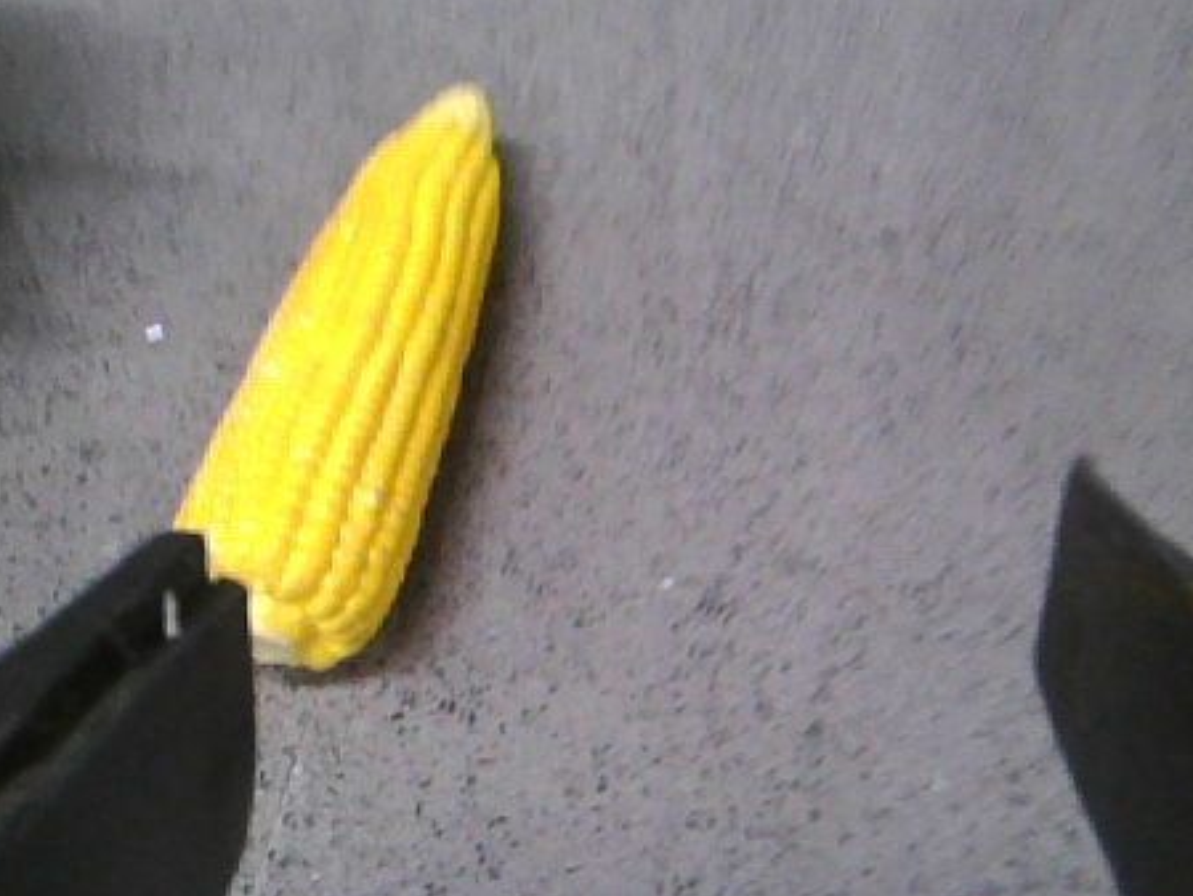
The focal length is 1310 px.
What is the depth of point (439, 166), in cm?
35.8
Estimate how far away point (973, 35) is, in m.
0.458
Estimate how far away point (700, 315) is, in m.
0.371
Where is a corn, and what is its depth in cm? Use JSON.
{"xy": [306, 498], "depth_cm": 27.8}
